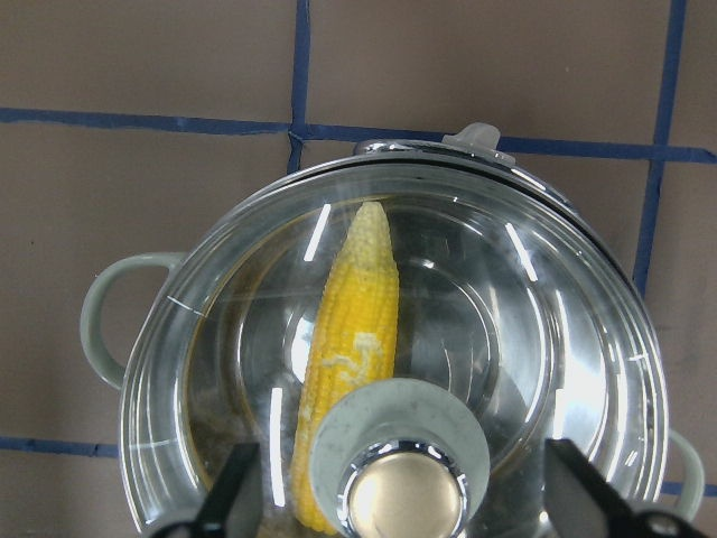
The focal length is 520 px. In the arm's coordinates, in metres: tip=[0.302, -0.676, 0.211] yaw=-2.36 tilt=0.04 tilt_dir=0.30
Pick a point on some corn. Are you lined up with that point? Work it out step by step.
Corn: pixel (352, 352)
Where the gripper would land: (399, 449)
Error right in the picture ≈ -0.021 m
Error up in the picture ≈ 0.006 m
Picture right, in the arm's axes = (cos(yaw), sin(yaw)) = (cos(-2.36), sin(-2.36)) = (-0.710, -0.704)
Picture up, in the arm's axes = (-sin(yaw), cos(yaw)) = (0.704, -0.710)
Move = error right * picture right + error up * picture up = -0.021 * (-0.710, -0.704) + 0.006 * (0.704, -0.710) = (0.019, 0.011) m
Goal = tip + move = (0.302, -0.676) + (0.019, 0.011) = (0.321, -0.665) m
Distance to move = sqrt(0.019^2 + 0.011^2) = 0.022 m
Lined up (within 0.02 m)? 0.022 >= 0.02, so no
